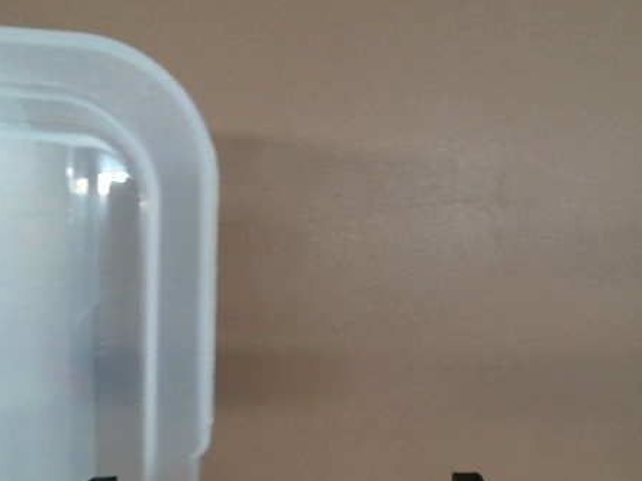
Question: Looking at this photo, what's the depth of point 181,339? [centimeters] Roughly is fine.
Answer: roughly 31 cm

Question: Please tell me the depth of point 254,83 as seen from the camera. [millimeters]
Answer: roughly 318 mm

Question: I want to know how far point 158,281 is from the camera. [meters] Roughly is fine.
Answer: roughly 0.30 m

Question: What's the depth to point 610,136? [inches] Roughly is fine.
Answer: roughly 13 in

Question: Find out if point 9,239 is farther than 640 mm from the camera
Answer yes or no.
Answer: no

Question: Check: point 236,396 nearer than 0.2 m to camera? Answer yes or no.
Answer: no

